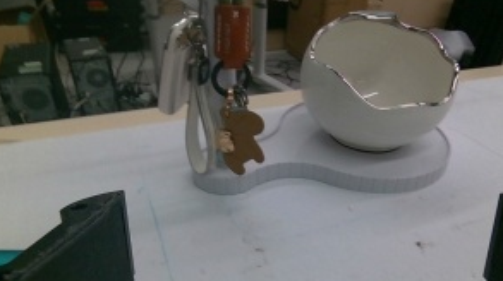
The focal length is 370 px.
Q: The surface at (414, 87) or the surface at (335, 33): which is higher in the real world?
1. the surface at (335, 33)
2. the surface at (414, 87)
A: 1
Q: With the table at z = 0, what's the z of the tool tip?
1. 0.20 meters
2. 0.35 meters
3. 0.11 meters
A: 3
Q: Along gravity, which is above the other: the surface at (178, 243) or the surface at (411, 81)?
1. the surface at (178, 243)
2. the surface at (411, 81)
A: 2
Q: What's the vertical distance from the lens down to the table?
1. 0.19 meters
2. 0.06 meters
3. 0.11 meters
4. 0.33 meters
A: 1
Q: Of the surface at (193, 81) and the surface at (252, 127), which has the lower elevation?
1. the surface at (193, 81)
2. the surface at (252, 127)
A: 2
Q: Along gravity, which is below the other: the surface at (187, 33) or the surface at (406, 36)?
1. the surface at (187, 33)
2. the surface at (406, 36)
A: 2
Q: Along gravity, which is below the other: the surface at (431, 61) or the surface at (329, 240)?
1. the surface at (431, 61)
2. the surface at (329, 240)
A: 2
